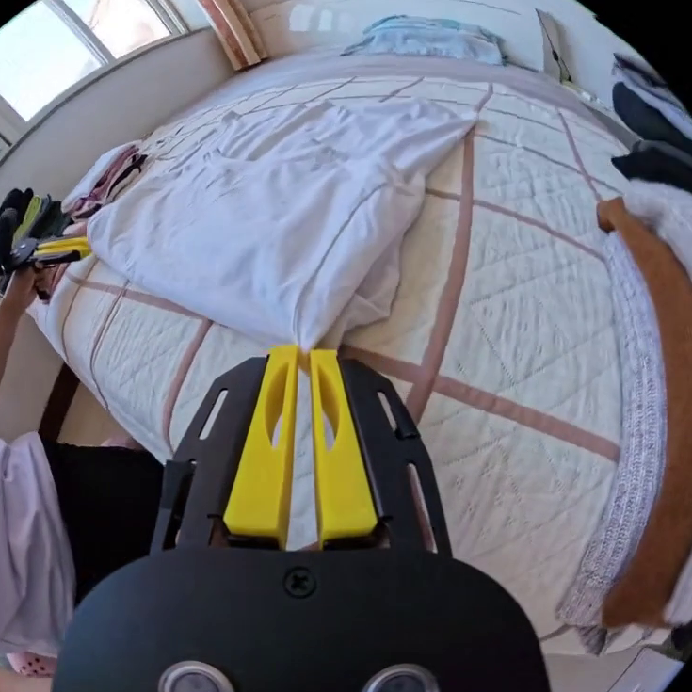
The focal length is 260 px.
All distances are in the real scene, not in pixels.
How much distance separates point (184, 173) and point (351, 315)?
0.466 metres

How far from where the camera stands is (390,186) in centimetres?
21.6

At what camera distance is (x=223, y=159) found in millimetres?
351

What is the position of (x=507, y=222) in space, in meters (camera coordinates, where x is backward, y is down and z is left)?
(-0.214, -0.118, -0.153)

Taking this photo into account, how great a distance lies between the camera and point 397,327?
0.586ft

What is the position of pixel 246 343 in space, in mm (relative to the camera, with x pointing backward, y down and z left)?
(-196, -4, 77)

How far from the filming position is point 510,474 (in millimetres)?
128

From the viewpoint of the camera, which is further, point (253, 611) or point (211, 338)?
point (211, 338)

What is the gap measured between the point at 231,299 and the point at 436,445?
18.3 centimetres

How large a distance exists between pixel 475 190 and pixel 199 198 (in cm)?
33.9

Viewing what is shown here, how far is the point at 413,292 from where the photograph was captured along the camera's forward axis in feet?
0.620

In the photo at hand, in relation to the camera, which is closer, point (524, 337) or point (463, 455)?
point (463, 455)

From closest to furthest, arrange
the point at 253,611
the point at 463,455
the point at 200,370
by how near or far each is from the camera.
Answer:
1. the point at 253,611
2. the point at 463,455
3. the point at 200,370

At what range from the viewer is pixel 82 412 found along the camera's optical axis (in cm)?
90.9

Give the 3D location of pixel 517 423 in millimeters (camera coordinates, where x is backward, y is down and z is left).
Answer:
(-140, 42, -106)

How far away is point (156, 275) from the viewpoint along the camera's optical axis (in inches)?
9.34

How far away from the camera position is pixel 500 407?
0.146 m

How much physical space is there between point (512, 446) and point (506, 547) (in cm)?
6.1

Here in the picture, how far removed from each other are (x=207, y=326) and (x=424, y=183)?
0.823 ft

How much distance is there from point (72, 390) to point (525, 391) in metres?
1.812

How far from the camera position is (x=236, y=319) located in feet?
0.641

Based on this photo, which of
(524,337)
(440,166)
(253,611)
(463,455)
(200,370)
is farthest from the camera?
(440,166)

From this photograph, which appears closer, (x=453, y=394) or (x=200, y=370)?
(x=453, y=394)
